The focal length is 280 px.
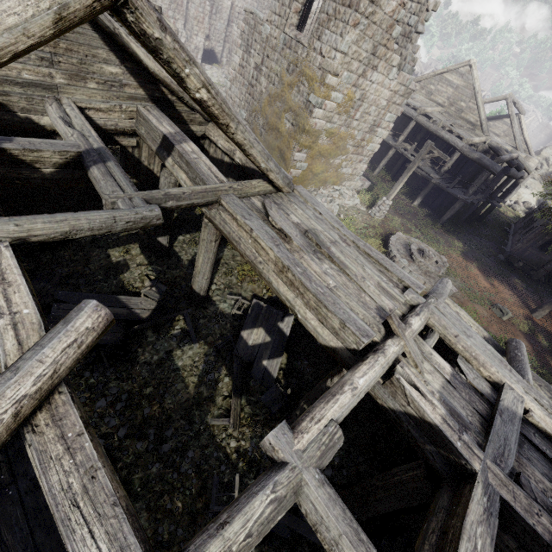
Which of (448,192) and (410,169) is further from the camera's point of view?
(448,192)

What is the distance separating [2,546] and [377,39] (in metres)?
17.3

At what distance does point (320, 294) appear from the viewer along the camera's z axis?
502 centimetres

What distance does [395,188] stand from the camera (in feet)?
53.1

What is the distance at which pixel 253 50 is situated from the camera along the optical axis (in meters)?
17.1

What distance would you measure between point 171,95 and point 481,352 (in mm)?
10566

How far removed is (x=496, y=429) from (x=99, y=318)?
596cm

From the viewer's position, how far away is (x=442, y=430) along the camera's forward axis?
399cm

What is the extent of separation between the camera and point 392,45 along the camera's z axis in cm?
1186

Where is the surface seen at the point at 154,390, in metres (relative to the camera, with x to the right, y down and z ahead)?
(-3.27, 3.08, 7.45)

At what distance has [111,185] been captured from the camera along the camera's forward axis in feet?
16.8

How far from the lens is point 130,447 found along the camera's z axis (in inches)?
259

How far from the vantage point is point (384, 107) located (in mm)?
14312

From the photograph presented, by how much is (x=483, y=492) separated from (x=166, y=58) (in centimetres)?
705

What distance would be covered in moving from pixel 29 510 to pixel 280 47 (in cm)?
1779

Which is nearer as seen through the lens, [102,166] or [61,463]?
[61,463]

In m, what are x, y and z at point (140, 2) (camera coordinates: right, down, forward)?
(-1.55, -3.12, 3.15)

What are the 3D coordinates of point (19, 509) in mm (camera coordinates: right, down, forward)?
(-3813, 3467, 4102)

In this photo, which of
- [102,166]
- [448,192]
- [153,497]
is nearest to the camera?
[102,166]

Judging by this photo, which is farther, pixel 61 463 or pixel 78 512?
pixel 61 463

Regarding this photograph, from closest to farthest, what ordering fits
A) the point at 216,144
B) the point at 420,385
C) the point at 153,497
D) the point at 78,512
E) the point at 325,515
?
1. the point at 78,512
2. the point at 325,515
3. the point at 420,385
4. the point at 153,497
5. the point at 216,144

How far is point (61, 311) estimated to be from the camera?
736cm

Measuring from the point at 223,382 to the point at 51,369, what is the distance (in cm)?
575
